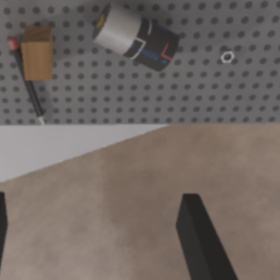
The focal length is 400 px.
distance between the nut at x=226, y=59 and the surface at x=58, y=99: 15.1 cm
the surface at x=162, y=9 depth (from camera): 33.7 cm
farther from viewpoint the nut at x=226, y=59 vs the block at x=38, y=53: the nut
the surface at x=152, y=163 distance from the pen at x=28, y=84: 49.0 cm
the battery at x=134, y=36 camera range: 31.3 cm
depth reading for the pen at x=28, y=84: 35.1 cm
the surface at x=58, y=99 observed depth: 37.3 cm
